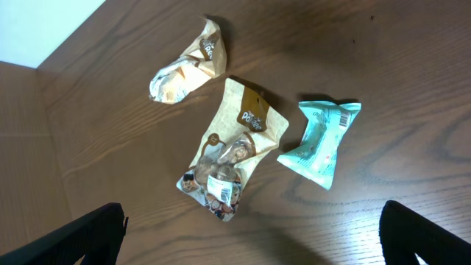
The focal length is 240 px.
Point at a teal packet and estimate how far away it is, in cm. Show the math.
Pixel: (311, 159)
Opposite edges: (303, 175), (331, 102)
Size in pixels = sqrt((331 - 303)^2 + (175 - 102)^2) = 78 px
Real size ≈ 11.2 cm
Depth = focal length * real size / size in pixels = 240 * 11.2 / 78 = 34.5 cm
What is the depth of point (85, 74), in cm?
60.8
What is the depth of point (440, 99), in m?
0.306
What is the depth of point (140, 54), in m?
0.526
